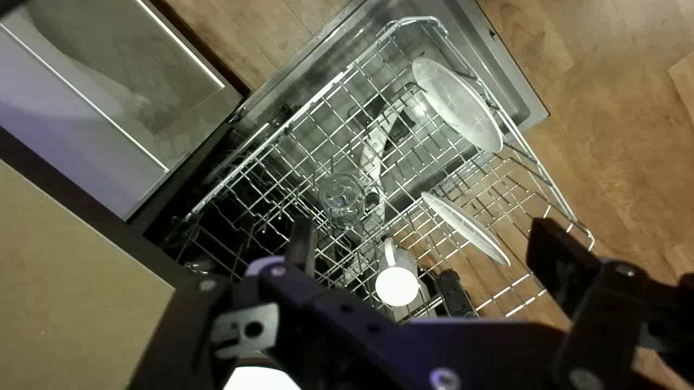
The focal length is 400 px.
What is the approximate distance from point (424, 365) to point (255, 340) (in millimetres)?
60

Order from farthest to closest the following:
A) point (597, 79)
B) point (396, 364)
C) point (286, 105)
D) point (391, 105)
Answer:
point (597, 79)
point (286, 105)
point (391, 105)
point (396, 364)

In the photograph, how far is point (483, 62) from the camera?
1055 mm

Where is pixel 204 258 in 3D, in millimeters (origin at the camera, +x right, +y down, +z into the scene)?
(-262, 114, 718)

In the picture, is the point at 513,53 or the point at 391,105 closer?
the point at 391,105

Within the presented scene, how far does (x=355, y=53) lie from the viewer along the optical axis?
1.07 m

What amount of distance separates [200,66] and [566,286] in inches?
42.66

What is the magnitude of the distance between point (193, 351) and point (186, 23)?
126.6cm

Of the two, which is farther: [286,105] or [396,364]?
[286,105]

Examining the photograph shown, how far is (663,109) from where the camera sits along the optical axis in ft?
4.38

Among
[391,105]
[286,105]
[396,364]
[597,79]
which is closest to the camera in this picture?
[396,364]

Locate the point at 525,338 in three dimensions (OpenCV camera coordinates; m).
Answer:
(0.040, 0.033, 0.091)

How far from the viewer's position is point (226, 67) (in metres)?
1.19

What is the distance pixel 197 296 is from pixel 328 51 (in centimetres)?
104.8

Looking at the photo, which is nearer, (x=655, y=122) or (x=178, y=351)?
(x=178, y=351)

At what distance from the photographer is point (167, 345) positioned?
0.09 meters

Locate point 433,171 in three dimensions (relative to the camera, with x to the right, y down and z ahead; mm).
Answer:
(172, -50, 813)

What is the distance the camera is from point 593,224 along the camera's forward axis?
1516 millimetres

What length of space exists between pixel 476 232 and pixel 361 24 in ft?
2.08

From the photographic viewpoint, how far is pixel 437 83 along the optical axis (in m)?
0.65

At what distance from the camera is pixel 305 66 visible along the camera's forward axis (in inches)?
42.42

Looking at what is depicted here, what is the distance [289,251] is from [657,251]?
1.91 meters

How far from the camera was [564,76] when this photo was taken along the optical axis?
1287 millimetres
